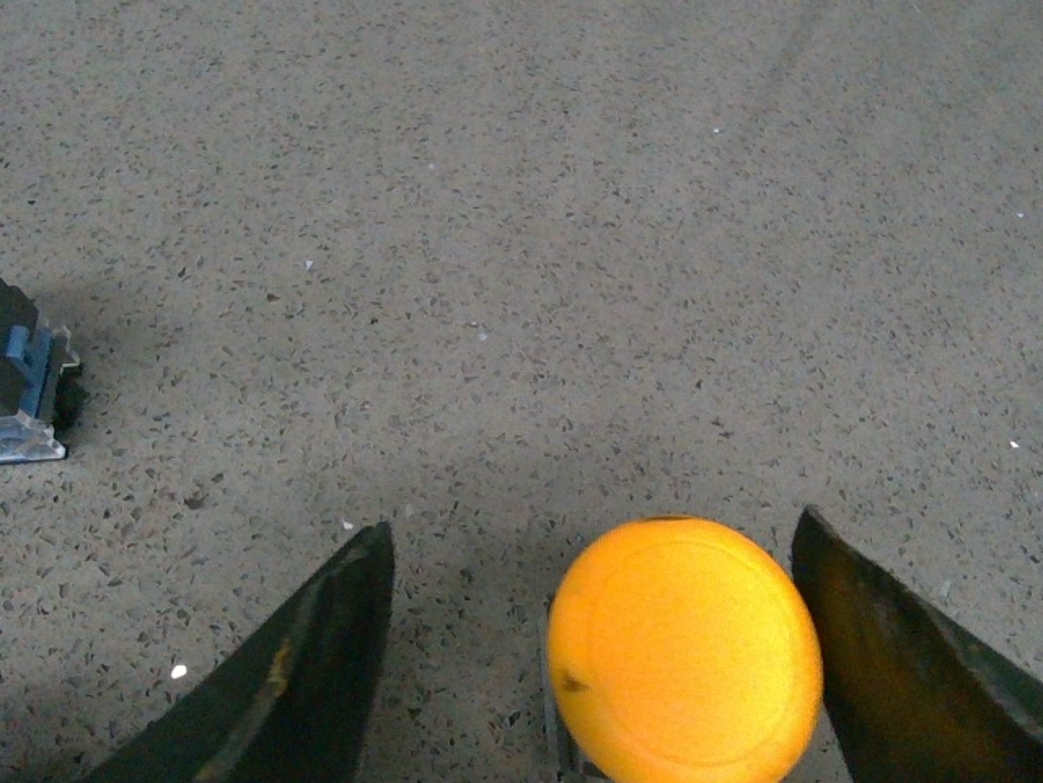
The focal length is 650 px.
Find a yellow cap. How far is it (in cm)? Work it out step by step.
Position in the image: (686, 661)
Edges: (548, 650), (818, 650)
Apparent span = 818 - 548 = 270 px
Physical span ≈ 3.5 cm
Depth = focal length * physical span / apparent span = 650 * 3.5 / 270 = 8.4 cm
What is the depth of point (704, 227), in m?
0.242
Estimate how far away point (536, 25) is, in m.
0.298
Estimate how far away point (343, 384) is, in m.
0.183
